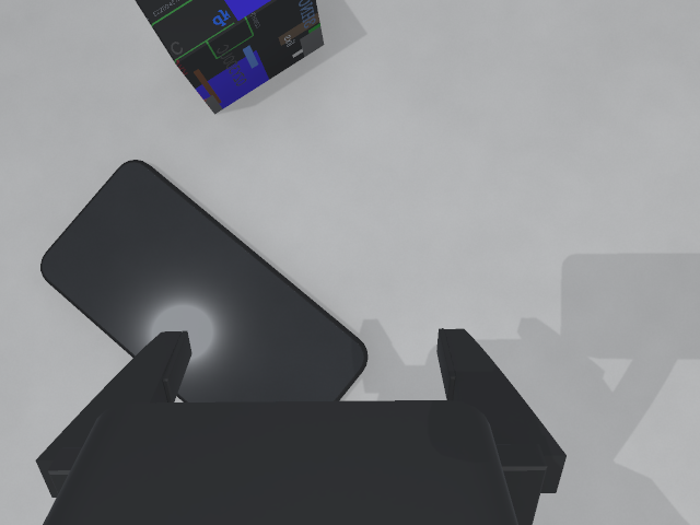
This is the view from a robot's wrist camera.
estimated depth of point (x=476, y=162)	27.2 centimetres.
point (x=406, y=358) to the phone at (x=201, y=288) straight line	10.3 centimetres.
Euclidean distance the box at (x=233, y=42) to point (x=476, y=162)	12.5 centimetres.
